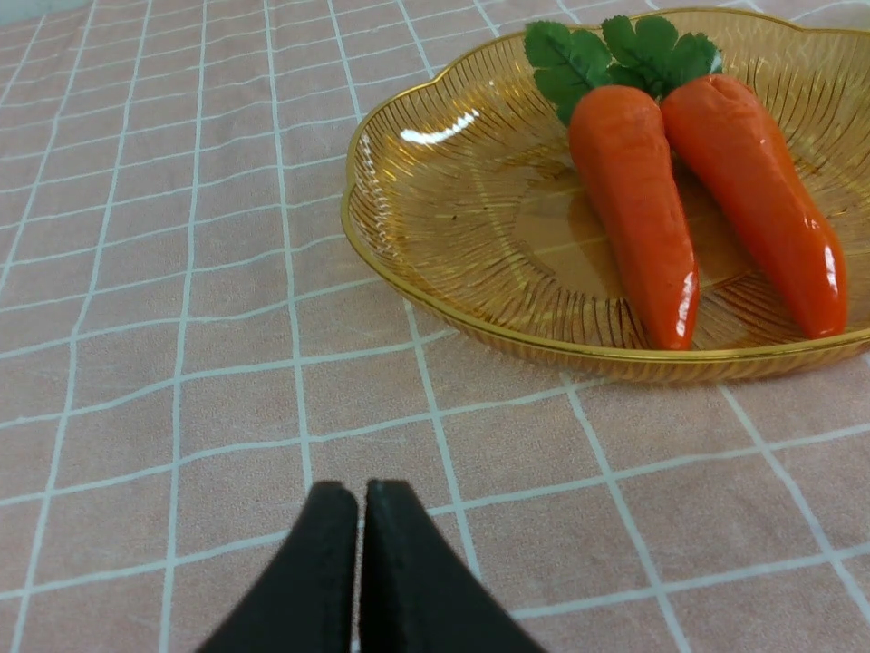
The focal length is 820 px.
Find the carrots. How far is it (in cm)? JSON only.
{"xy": [630, 205], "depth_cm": 31.3}
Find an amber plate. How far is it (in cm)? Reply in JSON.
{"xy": [446, 209], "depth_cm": 37.6}
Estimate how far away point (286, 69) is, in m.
0.529
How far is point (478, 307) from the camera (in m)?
0.321
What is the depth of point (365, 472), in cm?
27.7
